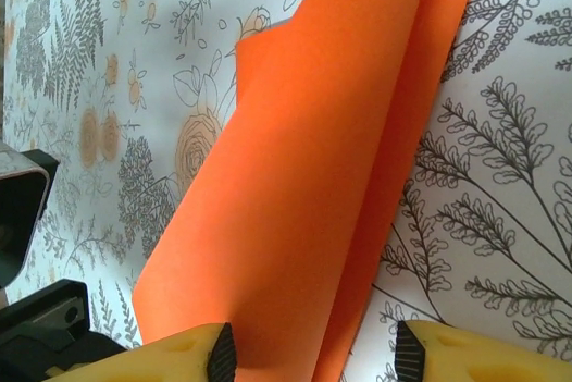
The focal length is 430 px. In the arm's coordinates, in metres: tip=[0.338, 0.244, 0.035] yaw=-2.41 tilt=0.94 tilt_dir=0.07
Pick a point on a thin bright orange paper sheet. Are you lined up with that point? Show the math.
Thin bright orange paper sheet: pixel (270, 245)
Where the gripper would land if lowered vertically: (333, 336)
Error right in the image ≈ -0.003 m
Error up in the image ≈ 0.021 m
Image right, in the arm's axes = (cos(yaw), sin(yaw)) = (cos(-2.41), sin(-2.41)) = (-0.744, -0.668)
Image up, in the arm's axes = (-sin(yaw), cos(yaw)) = (0.668, -0.744)
Move = error right × image right + error up × image up = -0.003 × (-0.744, -0.668) + 0.021 × (0.668, -0.744) = (0.016, -0.014) m
New position = tip + move = (0.338, 0.244) + (0.016, -0.014) = (0.354, 0.230) m
Distance to move = √(0.016² + (-0.014)²) = 0.021 m
Lined up (within 0.02 m)? 0.021 ≥ 0.02, so no
